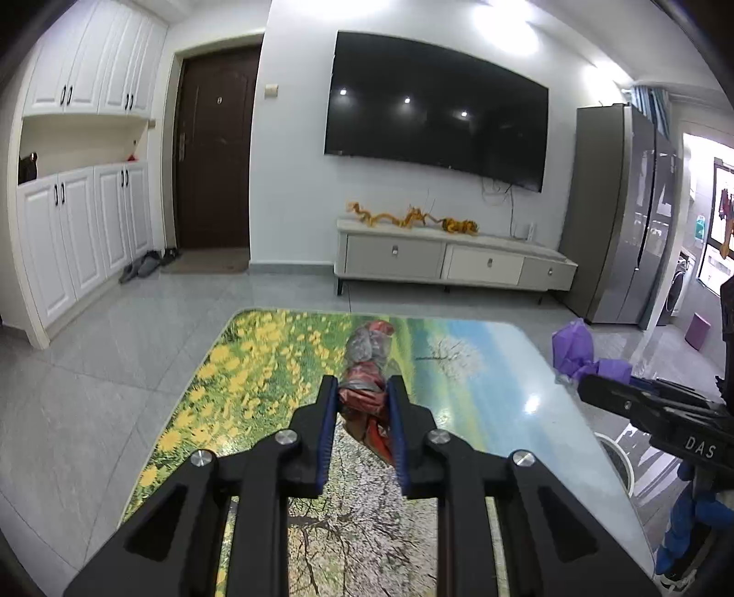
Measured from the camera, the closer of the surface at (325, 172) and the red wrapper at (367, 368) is the red wrapper at (367, 368).
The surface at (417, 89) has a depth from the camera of 1.31 metres.
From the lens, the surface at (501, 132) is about 1.45 metres away.
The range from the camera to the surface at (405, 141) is 1.48 metres.
